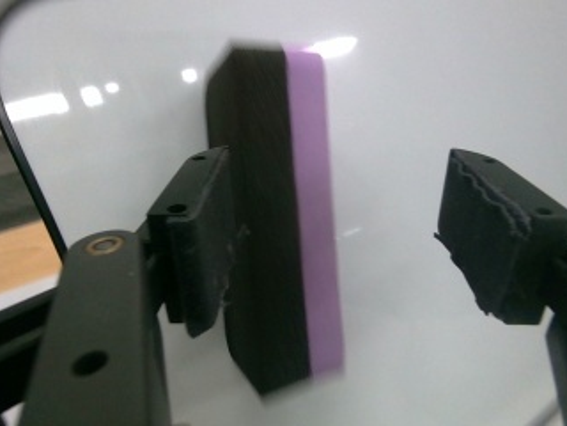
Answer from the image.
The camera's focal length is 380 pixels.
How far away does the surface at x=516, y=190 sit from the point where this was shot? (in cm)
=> 8.3 cm, roughly.
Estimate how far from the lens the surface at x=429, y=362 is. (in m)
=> Roughly 0.204 m.
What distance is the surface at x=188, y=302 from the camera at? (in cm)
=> 8.3 cm or so.
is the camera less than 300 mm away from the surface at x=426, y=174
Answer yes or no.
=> yes
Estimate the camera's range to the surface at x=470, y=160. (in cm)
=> 9.7 cm or so.
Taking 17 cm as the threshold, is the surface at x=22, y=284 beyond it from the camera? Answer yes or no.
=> yes
